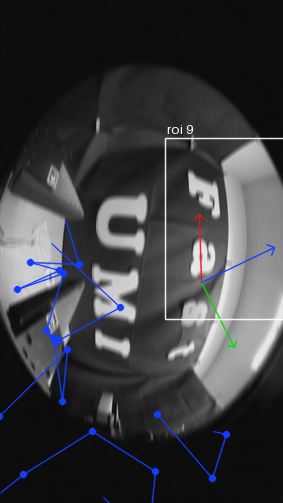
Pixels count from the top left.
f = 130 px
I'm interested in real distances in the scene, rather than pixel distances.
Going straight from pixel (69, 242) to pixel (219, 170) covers 141.7 cm.
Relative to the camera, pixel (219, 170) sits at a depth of 67.6 cm.
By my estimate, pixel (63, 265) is 71.2 cm from the camera.
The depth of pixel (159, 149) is 61.8 cm.
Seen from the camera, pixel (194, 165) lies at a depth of 64.2 cm.
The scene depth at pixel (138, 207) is 64.6 cm.
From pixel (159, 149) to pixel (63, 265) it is 106.7 cm.
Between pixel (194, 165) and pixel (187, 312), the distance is 103.5 cm.
